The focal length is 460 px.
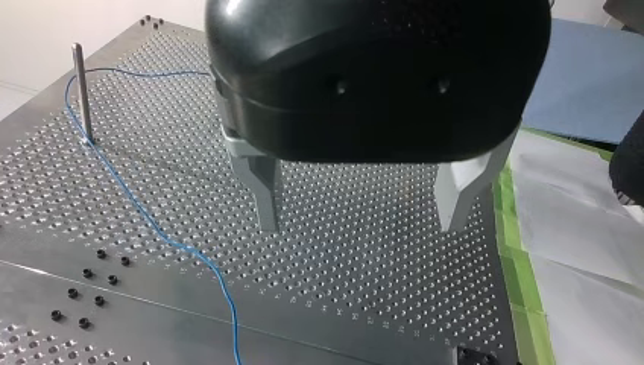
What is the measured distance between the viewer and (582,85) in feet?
3.922

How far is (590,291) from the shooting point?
28.07 inches

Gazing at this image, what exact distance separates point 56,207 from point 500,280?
617 millimetres

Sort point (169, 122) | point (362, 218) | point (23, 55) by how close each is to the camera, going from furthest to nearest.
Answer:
point (23, 55)
point (169, 122)
point (362, 218)

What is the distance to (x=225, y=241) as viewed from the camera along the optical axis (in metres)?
0.618

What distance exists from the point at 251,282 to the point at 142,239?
0.150 metres

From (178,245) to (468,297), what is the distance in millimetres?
398

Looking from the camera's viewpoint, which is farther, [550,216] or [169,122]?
[550,216]

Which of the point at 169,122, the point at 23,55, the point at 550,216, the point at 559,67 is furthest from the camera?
the point at 23,55

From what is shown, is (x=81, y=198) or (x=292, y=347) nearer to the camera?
(x=292, y=347)

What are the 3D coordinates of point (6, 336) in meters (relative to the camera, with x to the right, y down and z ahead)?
(-0.320, 0.140, 0.460)

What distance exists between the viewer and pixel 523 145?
3.349ft

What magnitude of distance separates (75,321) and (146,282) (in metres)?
0.083

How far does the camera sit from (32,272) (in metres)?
0.518

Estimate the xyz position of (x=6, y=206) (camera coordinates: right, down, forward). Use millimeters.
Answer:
(-402, 11, 579)

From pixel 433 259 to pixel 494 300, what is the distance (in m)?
0.099

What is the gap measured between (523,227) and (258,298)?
19.15 inches

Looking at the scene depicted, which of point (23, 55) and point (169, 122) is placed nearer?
point (169, 122)

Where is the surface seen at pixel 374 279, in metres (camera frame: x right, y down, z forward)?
(0.064, 0.112, 0.627)

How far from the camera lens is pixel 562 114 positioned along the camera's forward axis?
3.717 feet

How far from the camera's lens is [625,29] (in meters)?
1.426

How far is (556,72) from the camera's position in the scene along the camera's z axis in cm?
122.7

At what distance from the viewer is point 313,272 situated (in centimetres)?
61.1
